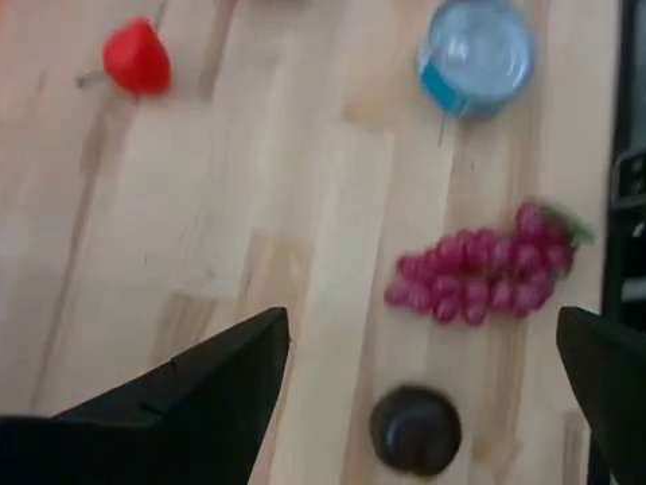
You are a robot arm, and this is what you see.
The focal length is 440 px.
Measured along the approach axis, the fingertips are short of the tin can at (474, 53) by 25 cm.
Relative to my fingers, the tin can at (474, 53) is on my right.
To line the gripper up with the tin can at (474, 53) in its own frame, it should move 5 cm right and 8 cm up.
